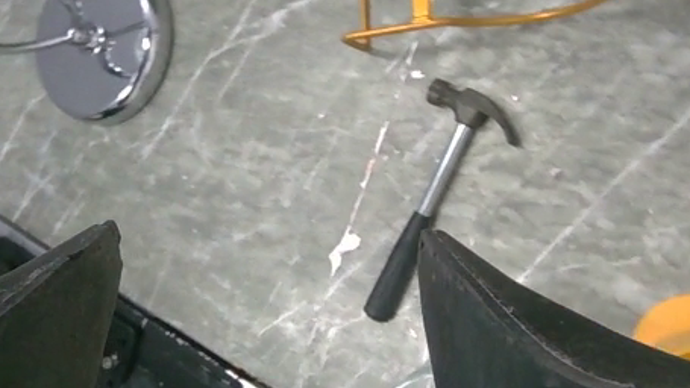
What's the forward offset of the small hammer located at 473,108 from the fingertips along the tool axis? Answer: 8.3 inches.
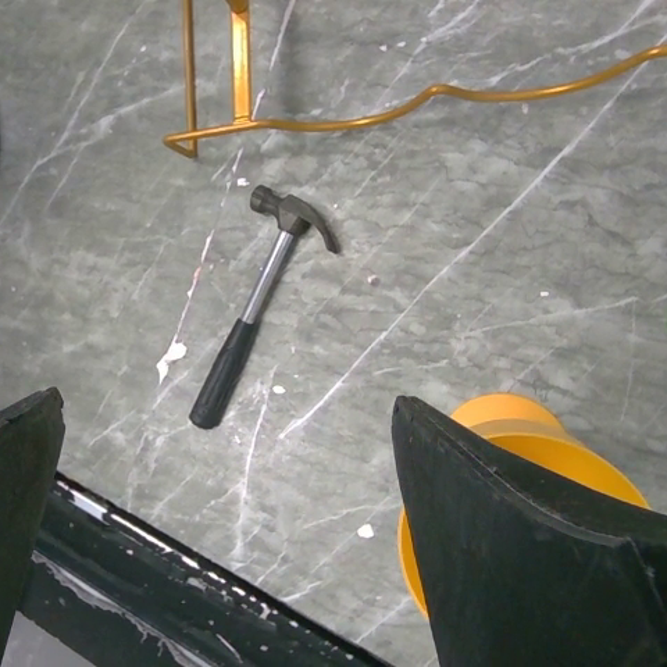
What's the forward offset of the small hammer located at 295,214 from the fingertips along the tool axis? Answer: 8.7 inches.
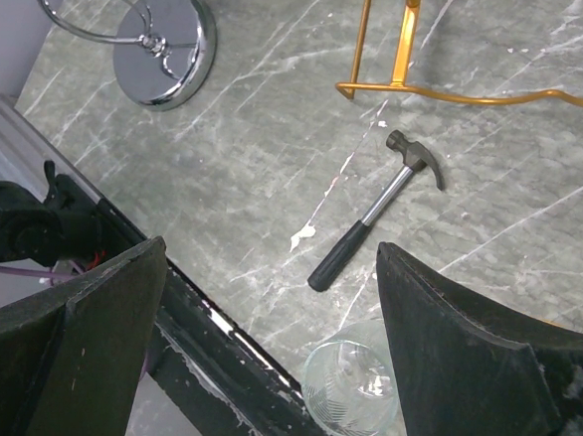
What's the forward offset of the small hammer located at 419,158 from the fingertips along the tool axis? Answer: 7.3 inches.
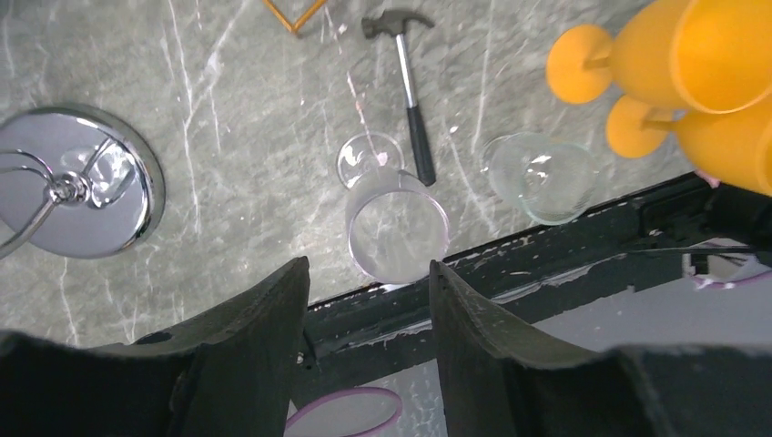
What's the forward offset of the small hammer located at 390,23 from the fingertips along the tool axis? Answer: 11.0 inches.
